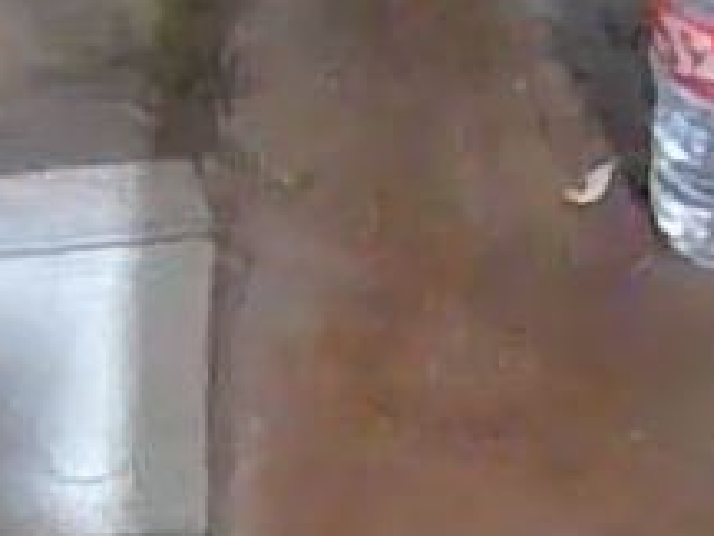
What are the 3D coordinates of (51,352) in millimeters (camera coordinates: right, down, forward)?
(-278, 77, 1837)

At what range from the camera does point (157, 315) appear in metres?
1.803

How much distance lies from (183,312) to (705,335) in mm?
1018

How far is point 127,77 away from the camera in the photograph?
1.632 meters

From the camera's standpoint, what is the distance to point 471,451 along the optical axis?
836 millimetres

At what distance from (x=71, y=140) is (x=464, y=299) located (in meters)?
0.902

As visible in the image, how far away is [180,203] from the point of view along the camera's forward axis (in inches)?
68.49

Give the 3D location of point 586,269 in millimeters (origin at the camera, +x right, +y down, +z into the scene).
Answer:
(101, 1, 852)

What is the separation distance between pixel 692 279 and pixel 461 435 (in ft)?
0.398

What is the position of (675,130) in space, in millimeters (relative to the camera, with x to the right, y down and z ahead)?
(134, -58, 809)

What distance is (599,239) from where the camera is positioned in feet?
2.801

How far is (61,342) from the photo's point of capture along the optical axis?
1.829m

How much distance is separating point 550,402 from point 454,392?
0.143 ft

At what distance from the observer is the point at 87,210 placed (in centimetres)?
175.1

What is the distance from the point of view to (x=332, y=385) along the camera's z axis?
2.826ft

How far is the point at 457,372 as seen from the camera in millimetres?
850
